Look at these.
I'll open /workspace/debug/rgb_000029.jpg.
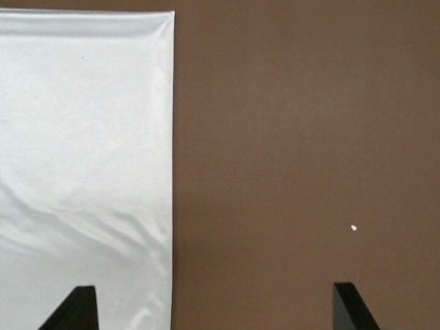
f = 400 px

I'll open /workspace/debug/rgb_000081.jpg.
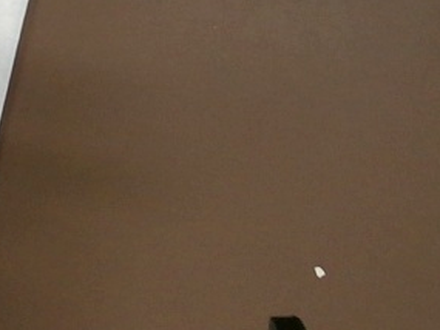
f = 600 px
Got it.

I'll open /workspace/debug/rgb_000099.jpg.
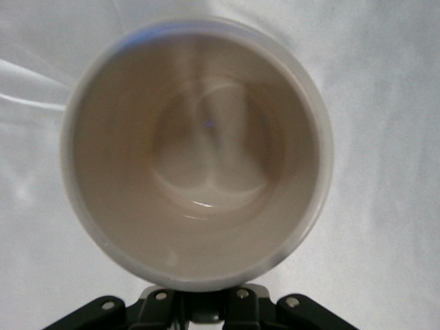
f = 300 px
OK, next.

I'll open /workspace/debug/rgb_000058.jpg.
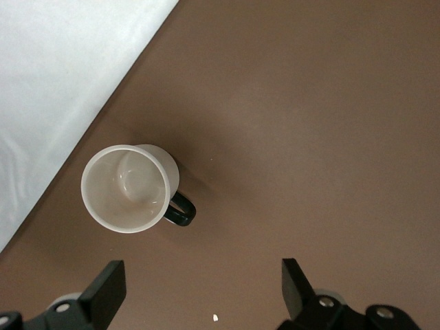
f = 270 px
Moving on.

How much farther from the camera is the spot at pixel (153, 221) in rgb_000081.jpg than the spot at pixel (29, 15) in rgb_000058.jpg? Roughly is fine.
19 cm.
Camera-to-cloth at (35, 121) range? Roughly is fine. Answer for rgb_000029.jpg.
67 cm.
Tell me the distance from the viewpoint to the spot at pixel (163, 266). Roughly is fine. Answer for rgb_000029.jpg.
67 cm.
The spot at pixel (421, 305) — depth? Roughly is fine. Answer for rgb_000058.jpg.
38 cm.
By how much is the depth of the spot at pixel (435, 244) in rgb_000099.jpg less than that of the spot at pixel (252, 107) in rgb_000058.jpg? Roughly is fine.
9 cm.
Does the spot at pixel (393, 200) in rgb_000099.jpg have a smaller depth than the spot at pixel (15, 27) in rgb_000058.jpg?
Yep.
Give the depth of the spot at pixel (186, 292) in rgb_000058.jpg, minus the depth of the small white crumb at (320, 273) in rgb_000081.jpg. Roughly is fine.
-17 cm.
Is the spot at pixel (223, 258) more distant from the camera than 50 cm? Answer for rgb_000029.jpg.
Yep.
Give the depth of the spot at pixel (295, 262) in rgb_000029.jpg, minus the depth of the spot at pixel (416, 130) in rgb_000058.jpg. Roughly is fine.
32 cm.
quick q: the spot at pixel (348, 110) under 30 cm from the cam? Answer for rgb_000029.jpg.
Nope.
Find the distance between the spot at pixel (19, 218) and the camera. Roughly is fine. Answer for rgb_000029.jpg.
68 cm.
